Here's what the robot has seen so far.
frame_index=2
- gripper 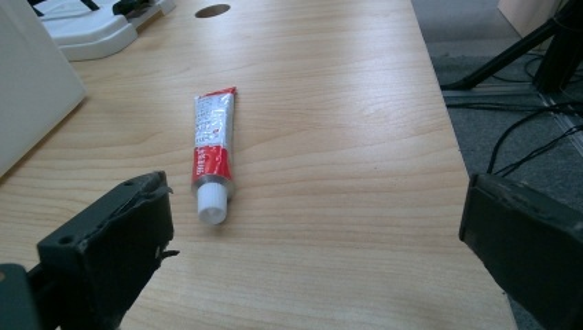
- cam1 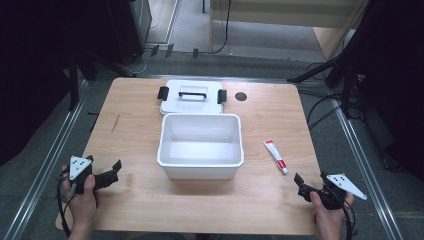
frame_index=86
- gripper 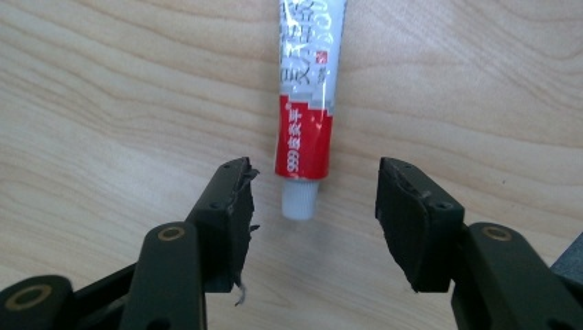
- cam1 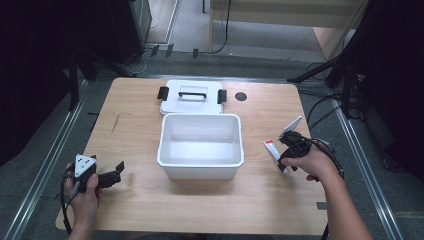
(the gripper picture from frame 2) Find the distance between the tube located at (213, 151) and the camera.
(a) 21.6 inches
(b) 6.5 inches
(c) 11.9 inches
b
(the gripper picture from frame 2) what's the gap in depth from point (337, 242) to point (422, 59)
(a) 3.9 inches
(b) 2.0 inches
a
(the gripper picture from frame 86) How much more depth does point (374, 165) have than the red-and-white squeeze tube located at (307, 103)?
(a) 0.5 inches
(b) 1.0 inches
b
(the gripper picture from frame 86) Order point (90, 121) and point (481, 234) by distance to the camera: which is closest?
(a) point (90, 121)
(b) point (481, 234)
b
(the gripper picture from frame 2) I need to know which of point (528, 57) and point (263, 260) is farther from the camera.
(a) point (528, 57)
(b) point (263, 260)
a
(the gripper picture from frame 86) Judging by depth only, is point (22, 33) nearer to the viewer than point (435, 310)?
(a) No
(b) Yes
b
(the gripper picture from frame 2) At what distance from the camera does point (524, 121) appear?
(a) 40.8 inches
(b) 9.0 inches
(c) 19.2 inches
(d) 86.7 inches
a
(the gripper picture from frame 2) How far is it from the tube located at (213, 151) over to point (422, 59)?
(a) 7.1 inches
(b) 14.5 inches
a
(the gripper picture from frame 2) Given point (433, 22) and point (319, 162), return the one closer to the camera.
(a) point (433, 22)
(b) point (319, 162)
b
